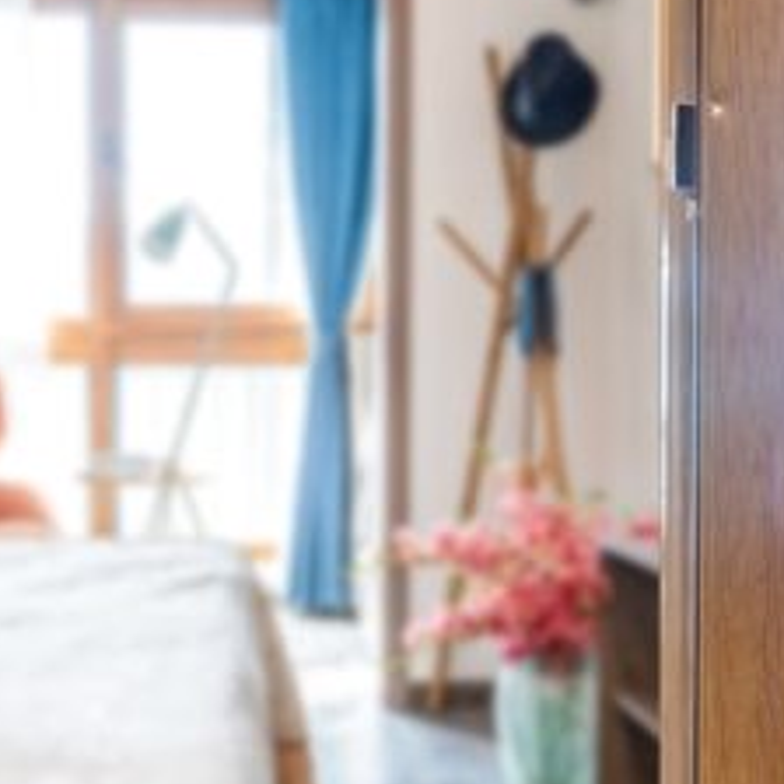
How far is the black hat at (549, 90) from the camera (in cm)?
399.4
